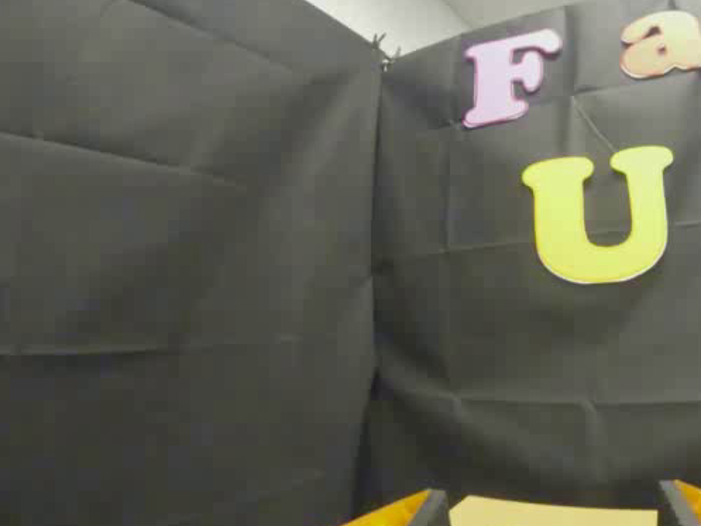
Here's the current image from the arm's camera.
### In the actual world, the surface at x=295, y=380 is how far from the surface at x=406, y=516 (cm)?
115.4 centimetres

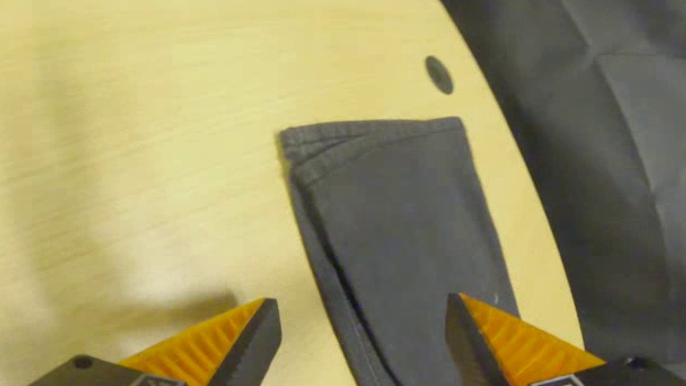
### In the actual world, the surface at x=467, y=114 is how far from the surface at x=600, y=310 (cm)?
72.3 centimetres

